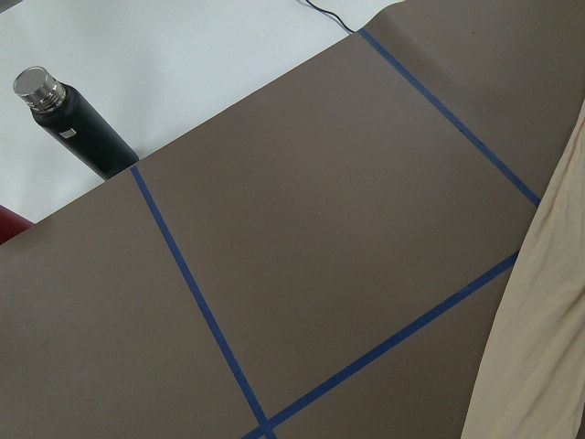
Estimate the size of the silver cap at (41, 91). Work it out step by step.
Actual size ≈ 6.2 cm
Endpoints: (22, 73), (57, 106)
Size in the image = √((57 − 22)² + (106 − 73)²) = 48 px
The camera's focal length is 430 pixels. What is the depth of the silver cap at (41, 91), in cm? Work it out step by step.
Distance from the camera = focal length × actual size / size in the image = 430 × 6.2 / 48 = 55.5 cm
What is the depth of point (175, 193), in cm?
59.1
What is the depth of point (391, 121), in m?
0.580
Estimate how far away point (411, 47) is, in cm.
62.3
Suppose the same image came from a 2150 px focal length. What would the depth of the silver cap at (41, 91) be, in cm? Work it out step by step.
Distance from the camera = focal length × actual size / size in the image = 2150 × 6.2 / 48 = 277.7 cm
